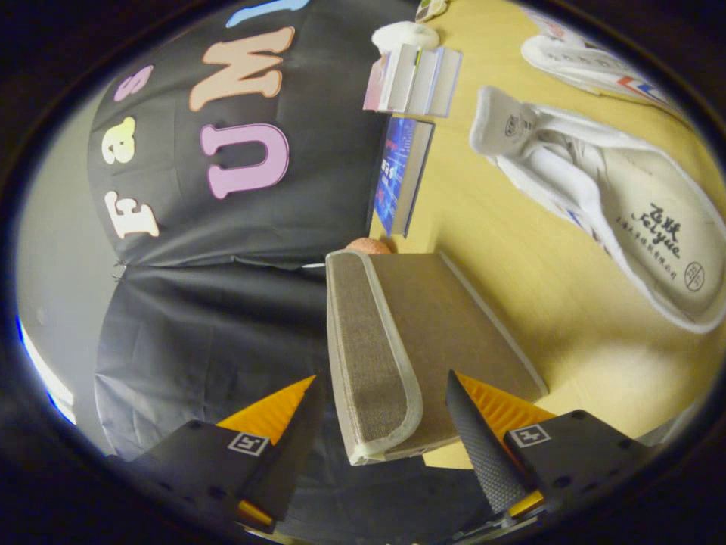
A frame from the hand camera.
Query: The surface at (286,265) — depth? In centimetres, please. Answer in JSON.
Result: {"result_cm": 100.3}
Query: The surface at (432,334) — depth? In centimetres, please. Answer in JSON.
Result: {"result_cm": 21.3}
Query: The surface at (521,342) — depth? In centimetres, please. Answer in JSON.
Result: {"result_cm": 20.1}
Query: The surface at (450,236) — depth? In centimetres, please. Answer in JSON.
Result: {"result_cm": 33.9}
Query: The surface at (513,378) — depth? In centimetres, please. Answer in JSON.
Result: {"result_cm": 16.8}
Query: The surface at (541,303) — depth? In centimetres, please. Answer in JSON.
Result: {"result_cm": 18.0}
